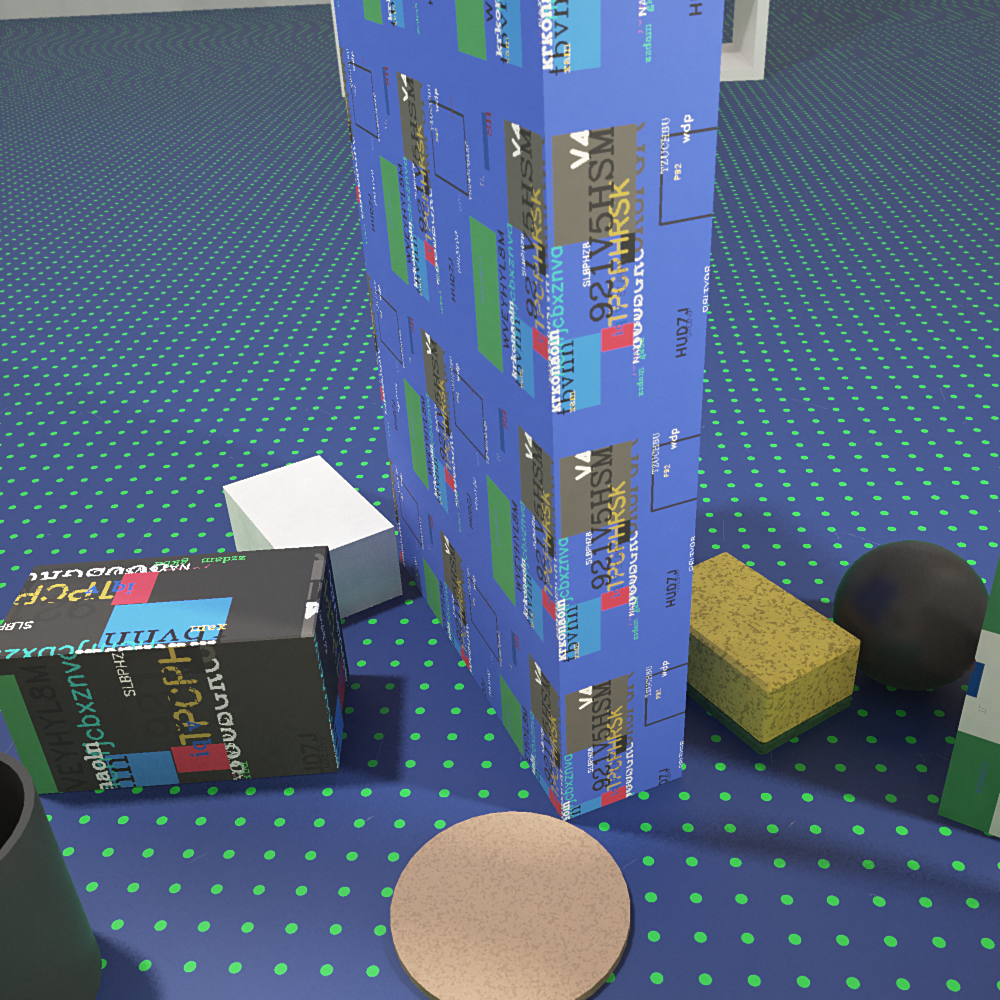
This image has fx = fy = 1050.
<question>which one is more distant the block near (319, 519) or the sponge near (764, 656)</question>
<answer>the block</answer>
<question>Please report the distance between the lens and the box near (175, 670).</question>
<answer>41.8 centimetres</answer>
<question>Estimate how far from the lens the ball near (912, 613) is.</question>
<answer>44.0 centimetres</answer>
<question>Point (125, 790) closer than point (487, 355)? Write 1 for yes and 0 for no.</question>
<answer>0</answer>
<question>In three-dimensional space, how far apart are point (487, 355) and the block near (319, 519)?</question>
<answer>20.7 centimetres</answer>
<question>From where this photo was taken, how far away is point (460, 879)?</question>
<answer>39.7 centimetres</answer>
